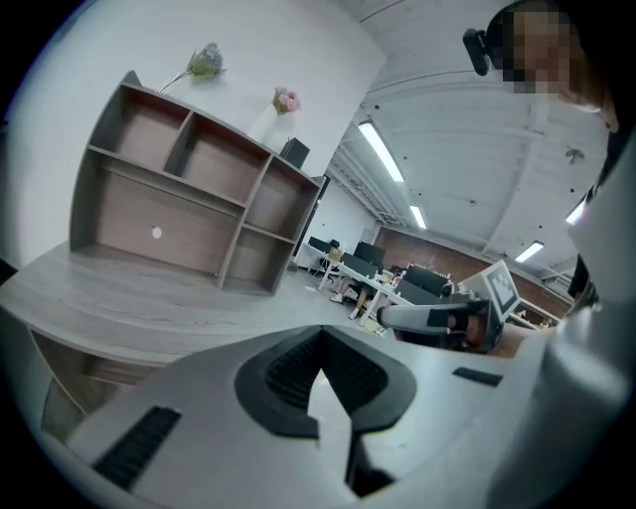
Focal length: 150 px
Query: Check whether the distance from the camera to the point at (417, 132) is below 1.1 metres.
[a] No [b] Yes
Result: [a] No
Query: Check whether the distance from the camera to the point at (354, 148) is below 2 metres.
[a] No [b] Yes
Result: [a] No
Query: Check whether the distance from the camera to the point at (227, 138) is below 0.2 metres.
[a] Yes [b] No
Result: [b] No
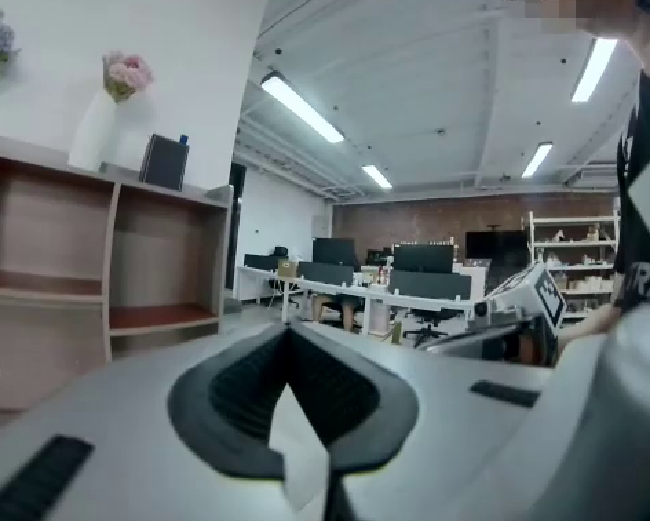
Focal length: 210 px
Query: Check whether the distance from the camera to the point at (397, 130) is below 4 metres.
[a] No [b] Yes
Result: [b] Yes
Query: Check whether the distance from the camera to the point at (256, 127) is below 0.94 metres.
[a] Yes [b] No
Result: [b] No
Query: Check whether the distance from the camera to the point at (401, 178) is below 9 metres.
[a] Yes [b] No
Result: [a] Yes
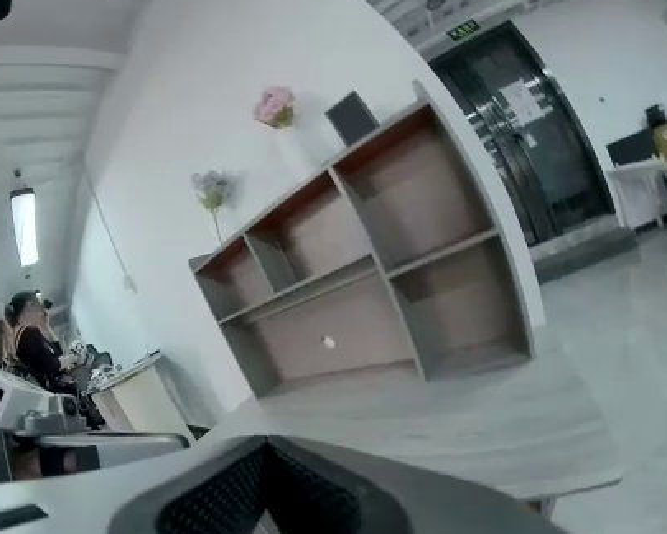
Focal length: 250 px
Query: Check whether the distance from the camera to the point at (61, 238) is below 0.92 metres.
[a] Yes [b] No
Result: [b] No
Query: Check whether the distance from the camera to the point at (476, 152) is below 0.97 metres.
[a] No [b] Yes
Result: [b] Yes
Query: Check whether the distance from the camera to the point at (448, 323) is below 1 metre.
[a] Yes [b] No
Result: [a] Yes
